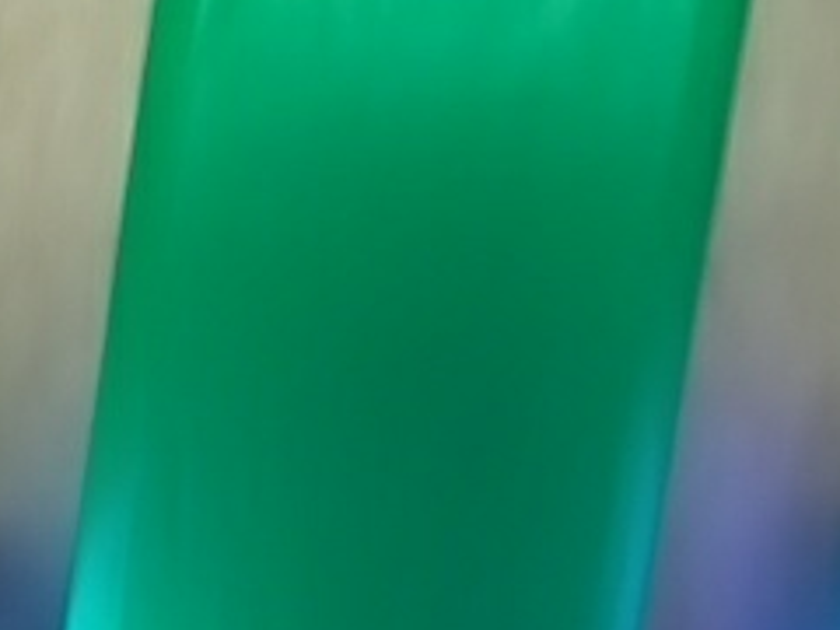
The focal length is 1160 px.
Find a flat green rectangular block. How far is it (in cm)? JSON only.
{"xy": [432, 232], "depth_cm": 5.4}
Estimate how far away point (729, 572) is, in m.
0.07
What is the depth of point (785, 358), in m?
0.07
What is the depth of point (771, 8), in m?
0.07
